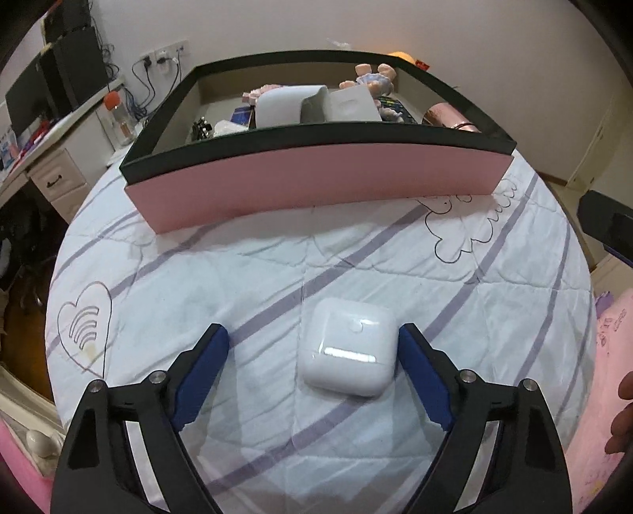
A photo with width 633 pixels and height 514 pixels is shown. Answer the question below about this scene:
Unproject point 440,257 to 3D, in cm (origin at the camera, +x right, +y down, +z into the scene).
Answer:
(8.1, -0.2, 13.7)

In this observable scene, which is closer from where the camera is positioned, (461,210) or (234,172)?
(234,172)

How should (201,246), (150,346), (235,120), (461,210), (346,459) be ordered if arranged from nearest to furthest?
(346,459), (150,346), (201,246), (461,210), (235,120)

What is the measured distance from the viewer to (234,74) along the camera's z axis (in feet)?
0.779

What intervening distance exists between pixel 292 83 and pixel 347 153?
0.748 feet

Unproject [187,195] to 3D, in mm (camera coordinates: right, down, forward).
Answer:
(-73, -39, 128)

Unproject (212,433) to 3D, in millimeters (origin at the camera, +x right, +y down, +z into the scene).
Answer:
(-45, 80, 85)

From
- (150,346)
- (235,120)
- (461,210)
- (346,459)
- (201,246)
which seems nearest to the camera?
(346,459)

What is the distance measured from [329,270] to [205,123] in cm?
19.5

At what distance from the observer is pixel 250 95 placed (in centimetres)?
19.2

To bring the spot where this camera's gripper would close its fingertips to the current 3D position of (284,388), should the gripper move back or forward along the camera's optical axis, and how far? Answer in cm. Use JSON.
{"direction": "back", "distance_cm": 3.1}

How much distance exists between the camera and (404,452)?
8.1 cm

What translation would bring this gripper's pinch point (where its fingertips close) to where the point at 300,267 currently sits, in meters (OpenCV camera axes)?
(-0.005, -0.031, 0.002)

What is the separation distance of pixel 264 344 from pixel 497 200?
0.724ft

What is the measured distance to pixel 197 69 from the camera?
0.215 metres

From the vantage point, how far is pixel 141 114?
83.9cm

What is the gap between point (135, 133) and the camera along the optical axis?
748 mm

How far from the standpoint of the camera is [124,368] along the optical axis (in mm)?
96

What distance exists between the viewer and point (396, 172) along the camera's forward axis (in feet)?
0.468

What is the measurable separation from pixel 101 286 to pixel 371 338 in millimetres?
170

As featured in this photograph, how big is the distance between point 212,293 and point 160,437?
0.086 metres

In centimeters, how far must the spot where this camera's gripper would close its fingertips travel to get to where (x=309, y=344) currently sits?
3.0

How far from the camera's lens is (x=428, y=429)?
86 mm

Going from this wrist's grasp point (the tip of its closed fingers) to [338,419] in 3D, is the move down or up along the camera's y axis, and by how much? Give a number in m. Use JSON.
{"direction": "down", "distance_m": 0.036}

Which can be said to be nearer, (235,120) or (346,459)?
(346,459)

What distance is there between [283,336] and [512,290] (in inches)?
5.94
